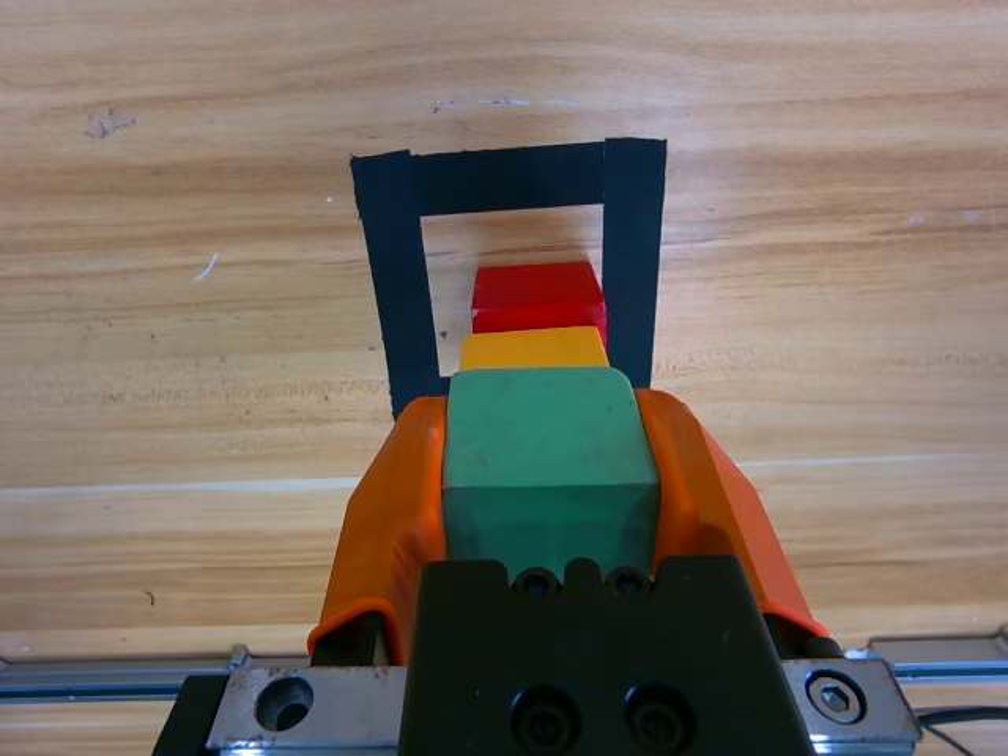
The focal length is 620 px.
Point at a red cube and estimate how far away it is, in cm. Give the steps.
Location: (536, 296)
Edge pixels: (473, 303), (604, 303)
Size in the image = 604 − 473 = 131 px
Real size ≈ 3.9 cm
Depth = focal length × real size ÷ size in the image = 620 × 3.9 ÷ 131 = 18.5 cm
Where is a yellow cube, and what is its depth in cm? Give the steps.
Location: (533, 347)
Edge pixels: (463, 350), (603, 346)
Size in the image = √((603 − 463)² + (350 − 346)²) = 140 px
Real size ≈ 3.7 cm
Depth = focal length × real size ÷ size in the image = 620 × 3.7 ÷ 140 = 16.4 cm
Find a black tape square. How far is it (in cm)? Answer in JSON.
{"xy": [396, 284], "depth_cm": 22.3}
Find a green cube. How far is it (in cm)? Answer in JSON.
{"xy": [550, 448], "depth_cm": 11.7}
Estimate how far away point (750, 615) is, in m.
0.072
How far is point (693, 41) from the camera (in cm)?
18.4
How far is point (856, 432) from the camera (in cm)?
25.1
